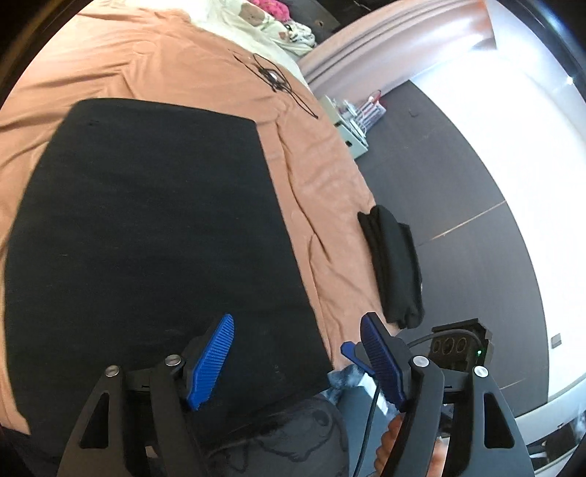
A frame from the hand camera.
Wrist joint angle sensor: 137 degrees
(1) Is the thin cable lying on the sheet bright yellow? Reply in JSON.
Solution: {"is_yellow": false, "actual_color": "black"}
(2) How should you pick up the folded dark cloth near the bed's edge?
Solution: Pinch all its layers together, lift gently.
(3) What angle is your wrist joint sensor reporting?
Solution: My wrist joint sensor reads 137 degrees.
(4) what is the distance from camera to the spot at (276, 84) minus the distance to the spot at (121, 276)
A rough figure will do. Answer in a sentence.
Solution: That's about 46cm.
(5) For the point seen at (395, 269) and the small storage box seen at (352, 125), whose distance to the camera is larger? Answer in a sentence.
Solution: The small storage box lies farther out.
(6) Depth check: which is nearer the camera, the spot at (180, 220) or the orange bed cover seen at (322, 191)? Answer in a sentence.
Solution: That would be the spot at (180, 220).
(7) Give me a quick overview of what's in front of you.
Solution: I'm looking down at a bed, with a large piece of black fabric spread flat on it. A folded dark cloth rests near the bed's edge, and a small container of items stands further back. My gripper fingers are at the bottom of the view, and part of a person's hand shows near them.
